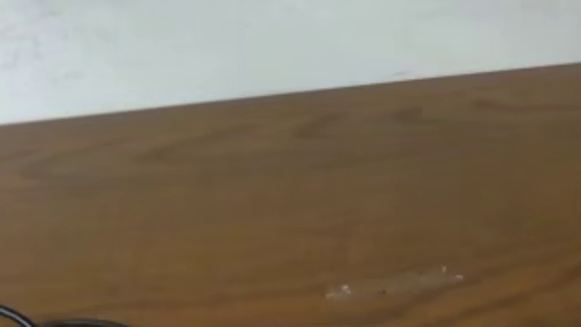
Q1. Is point (452,37) more in the foreground than point (539,117)? Reply YES or NO.
A1. NO

Q2. What is the true 3D distance from point (452,37) to point (152,74)?
A2. ~0.30 m

Q3. Distance of point (152,74) from the lens?
A3. ~0.61 m

Q4. Distance of point (441,156) from the lens?
A4. ~0.48 m

Q5. point (130,141) vs point (561,185), which is further away
A5. Point (130,141)

Q6. what depth is point (104,250) at
A6. ~0.43 m

